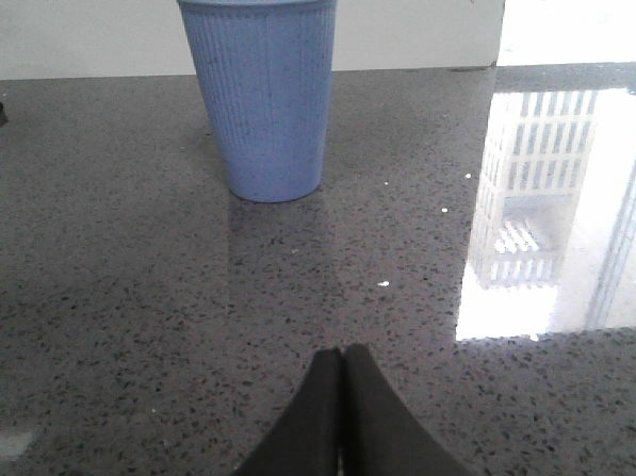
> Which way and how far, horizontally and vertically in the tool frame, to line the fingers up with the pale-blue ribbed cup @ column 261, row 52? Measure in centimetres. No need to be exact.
4 left / 7 up
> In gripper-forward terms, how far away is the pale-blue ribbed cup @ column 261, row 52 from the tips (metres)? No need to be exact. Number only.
0.16
